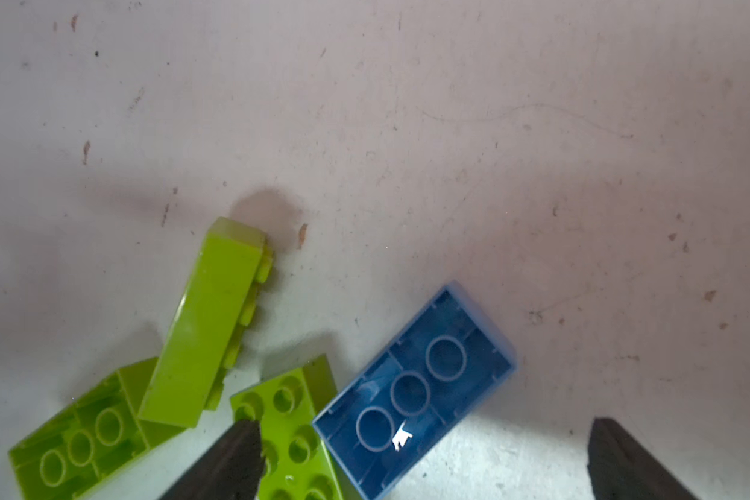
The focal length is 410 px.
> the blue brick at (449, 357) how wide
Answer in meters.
0.031 m.
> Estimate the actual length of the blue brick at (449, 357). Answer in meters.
0.066 m.
